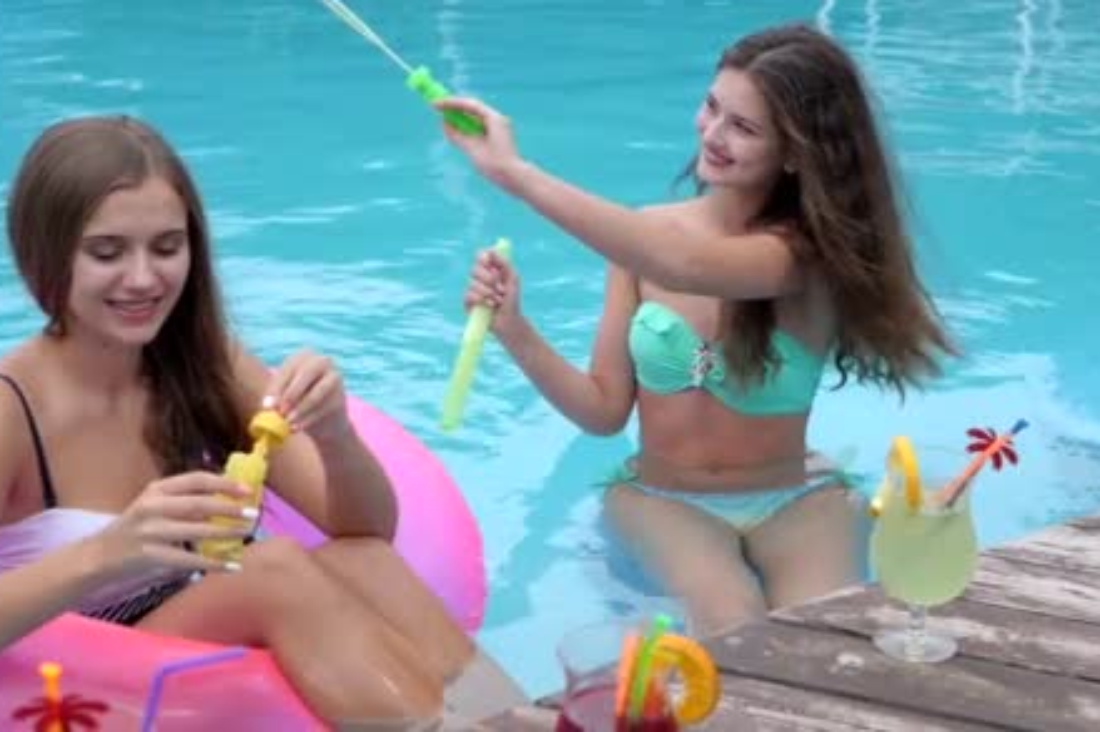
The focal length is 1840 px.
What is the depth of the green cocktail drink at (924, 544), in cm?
203.9
